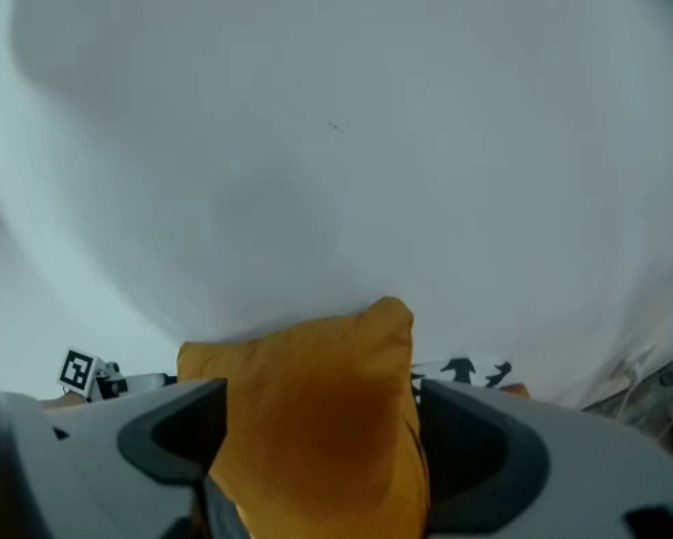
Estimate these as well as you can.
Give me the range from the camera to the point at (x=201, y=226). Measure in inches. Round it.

6 in or so.

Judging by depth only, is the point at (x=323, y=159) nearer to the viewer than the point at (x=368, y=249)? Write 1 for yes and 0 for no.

1

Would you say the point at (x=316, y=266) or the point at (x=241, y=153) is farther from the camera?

That's the point at (x=316, y=266).

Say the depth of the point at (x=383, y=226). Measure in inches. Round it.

Roughly 5 in.

